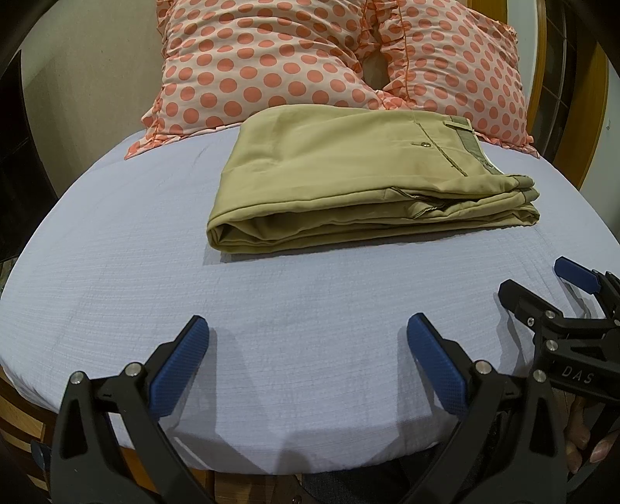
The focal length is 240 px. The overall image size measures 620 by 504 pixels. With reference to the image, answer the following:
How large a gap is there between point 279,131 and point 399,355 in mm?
241

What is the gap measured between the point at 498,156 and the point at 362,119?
0.292 metres

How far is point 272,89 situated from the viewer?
1.049 ft

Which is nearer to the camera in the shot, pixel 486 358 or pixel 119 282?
pixel 486 358

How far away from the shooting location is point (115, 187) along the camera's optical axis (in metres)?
0.238

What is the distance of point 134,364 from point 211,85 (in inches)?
15.99

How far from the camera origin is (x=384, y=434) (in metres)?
0.081

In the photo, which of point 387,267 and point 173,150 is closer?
point 387,267

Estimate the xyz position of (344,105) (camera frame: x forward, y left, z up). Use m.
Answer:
(0.358, -0.063, 0.260)

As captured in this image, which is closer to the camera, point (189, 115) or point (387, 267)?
point (387, 267)

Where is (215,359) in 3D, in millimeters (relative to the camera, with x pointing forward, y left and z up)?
(107, 48, -54)

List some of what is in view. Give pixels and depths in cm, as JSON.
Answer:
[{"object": "light blue bedsheet", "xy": [116, 271], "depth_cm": 14.3}]

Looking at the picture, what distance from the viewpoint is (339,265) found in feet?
0.484

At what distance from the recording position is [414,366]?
0.337 feet

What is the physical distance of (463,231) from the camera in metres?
0.170

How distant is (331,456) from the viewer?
0.248ft

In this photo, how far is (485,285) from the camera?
13.3cm

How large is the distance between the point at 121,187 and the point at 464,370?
1.223 ft
